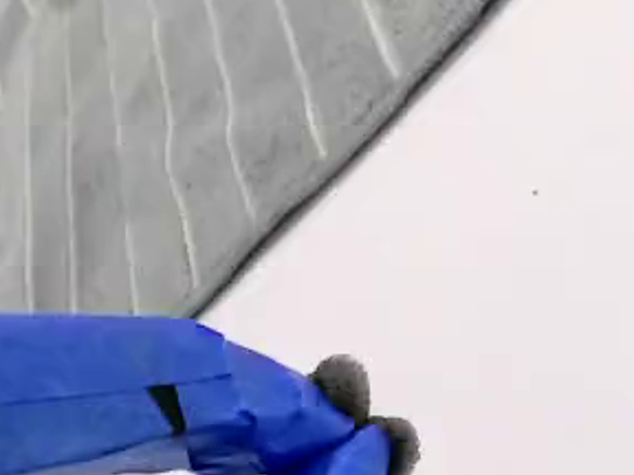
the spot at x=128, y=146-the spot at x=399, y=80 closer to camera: spot at x=399, y=80
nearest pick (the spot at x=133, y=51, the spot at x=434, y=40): spot at x=434, y=40
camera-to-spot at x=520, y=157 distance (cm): 18
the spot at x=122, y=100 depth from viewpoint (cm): 35
